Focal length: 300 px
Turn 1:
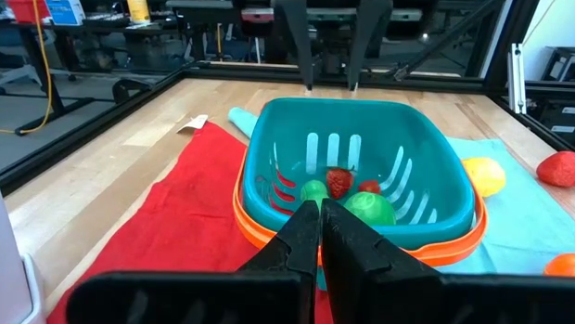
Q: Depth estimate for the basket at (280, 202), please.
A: 31.9 cm
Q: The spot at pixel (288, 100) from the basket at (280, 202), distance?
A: 11.5 cm
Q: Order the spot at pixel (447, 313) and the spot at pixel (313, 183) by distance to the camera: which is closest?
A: the spot at pixel (447, 313)
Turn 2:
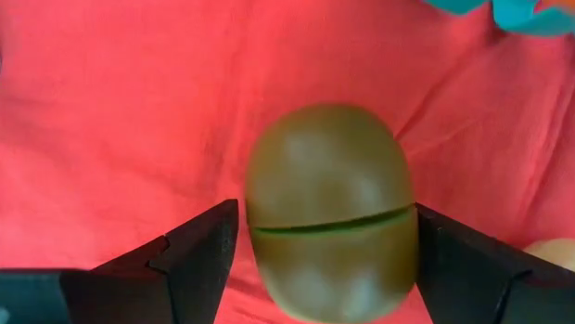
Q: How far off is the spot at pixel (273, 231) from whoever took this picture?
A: 8.9 cm
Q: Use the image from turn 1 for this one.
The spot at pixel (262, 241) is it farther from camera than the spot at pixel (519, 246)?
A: no
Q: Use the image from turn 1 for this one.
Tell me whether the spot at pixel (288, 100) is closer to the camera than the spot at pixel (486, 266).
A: no
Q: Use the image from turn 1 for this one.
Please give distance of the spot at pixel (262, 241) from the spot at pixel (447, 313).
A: 14.4 cm
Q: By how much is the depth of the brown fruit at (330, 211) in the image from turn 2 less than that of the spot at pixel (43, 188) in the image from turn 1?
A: 25.7 cm
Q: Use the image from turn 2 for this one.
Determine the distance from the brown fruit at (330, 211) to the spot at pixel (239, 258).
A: 5.1 cm
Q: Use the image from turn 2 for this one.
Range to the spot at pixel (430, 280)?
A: 8.3 cm
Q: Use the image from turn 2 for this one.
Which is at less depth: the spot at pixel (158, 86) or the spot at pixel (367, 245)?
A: the spot at pixel (367, 245)
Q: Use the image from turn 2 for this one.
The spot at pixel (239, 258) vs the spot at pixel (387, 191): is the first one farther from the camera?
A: yes
